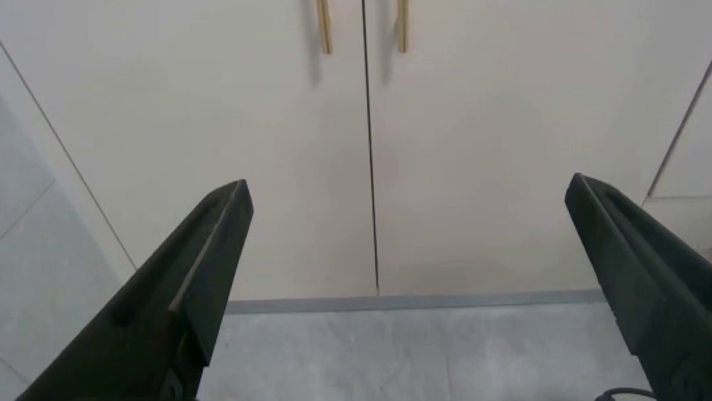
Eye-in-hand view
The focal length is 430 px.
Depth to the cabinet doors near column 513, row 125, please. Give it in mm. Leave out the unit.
536

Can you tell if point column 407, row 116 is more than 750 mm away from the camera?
no

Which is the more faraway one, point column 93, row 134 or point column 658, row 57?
point column 93, row 134

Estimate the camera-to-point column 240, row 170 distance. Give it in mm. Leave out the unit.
587

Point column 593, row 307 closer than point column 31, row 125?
no

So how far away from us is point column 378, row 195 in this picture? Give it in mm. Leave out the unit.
613

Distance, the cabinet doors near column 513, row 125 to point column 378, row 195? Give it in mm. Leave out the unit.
205

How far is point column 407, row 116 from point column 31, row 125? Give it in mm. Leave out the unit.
468

